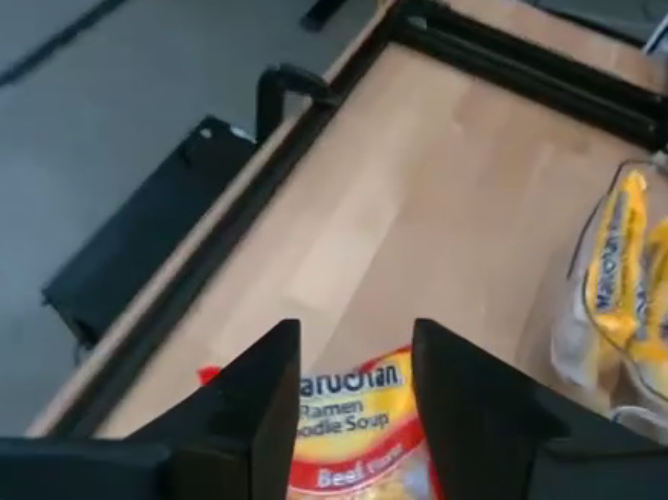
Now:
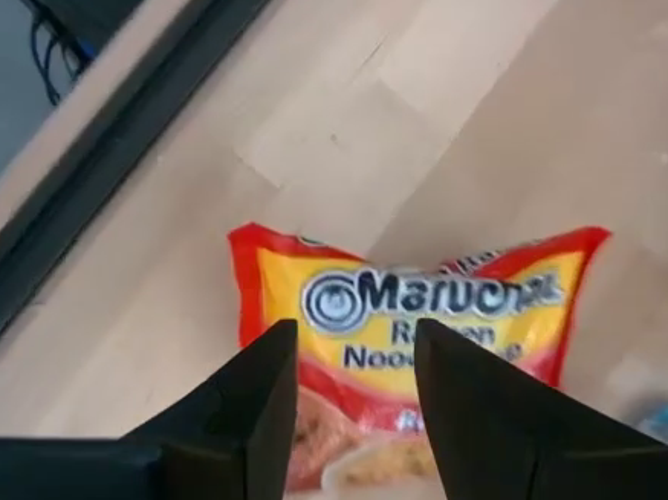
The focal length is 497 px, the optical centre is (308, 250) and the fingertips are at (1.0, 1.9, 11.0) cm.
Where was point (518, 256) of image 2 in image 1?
[372, 359]
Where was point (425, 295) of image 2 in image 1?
[313, 386]
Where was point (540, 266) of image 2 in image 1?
[384, 362]
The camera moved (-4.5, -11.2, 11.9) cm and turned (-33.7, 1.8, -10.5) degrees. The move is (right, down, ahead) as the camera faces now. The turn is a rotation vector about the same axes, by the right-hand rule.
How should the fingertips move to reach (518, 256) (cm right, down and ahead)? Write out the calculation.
In image 1: (372, 359)
Lens distortion: small
Without the rotation = (372, 359) rotated by (33.7, -1.8, 10.5) degrees = (365, 67)
Disparity in y = 67 − 256 = -189 px
Pixels from centre = 67 − 250 = -183 px
Depth = (focal length × move down − pixels from centre × move ahead) ÷ disparity = (497 × (-11.2) − (-183) × 11.9) ÷ (-189) = (-5566.4 − (-2177.7)) ÷ (-189) = -3388.7 ÷ (-189) = 17.9 cm
Right of the camera = (x − centre x) × depth ÷ focal length = (518 − 308) × 17.9 ÷ 497 = 7.6 cm
Down from the camera = (y − centre y) × depth ÷ focal length = (256 − 250) × 17.9 ÷ 497 = 0.2 cm
Offset = (right, down, depth) − fingertips = (7.6, 0.2, 17.9) − (1.0, 1.9, 11.0) = (6.6, -1.7, 6.9) cm
Between the fingers? no
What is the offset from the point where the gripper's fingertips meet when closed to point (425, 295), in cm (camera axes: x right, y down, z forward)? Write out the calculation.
In image 1: (313, 386)
Lens distortion: small
Without the rotation = (313, 386) rotated by (33.7, -1.8, 10.5) degrees = (299, 83)
Disparity in y = 83 − 295 = -212 px
Pixels from centre = 83 − 250 = -167 px
Depth = (focal length × move down − pixels from centre × move ahead) ÷ disparity = (497 × (-11.2) − (-167) × 11.9) ÷ (-212) = (-5566.4 − (-1987.3)) ÷ (-212) = -3579.1 ÷ (-212) = 16.9 cm
Right of the camera = (x − centre x) × depth ÷ focal length = (425 − 308) × 16.9 ÷ 497 = 4.0 cm
Down from the camera = (y − centre y) × depth ÷ focal length = (295 − 250) × 16.9 ÷ 497 = 1.5 cm
Offset = (right, down, depth) − fingertips = (4.0, 1.5, 16.9) − (1.0, 1.9, 11.0) = (3.0, -0.4, 5.9) cm
Between the fingers? no
